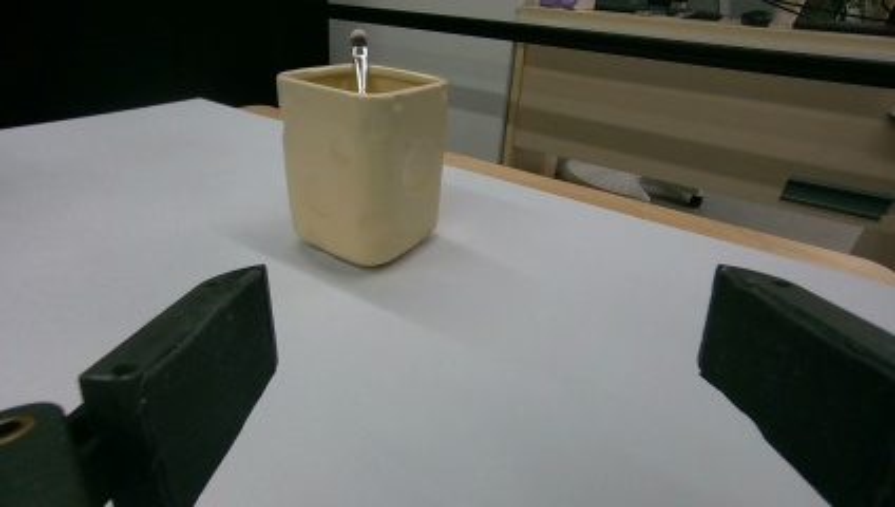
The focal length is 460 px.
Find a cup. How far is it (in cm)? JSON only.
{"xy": [362, 140], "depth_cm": 24.2}
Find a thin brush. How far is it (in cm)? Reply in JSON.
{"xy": [359, 36], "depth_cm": 30.5}
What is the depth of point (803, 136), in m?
1.120
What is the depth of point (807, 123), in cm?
110.3
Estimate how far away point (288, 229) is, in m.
0.331
